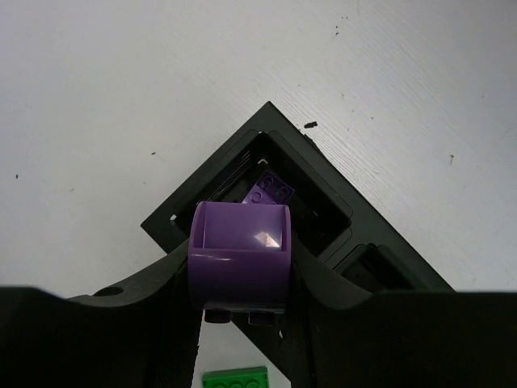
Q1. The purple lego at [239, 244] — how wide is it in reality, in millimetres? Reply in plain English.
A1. About 33 mm.

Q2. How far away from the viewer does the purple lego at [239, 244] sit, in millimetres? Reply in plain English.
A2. It's roughly 113 mm from the lens.

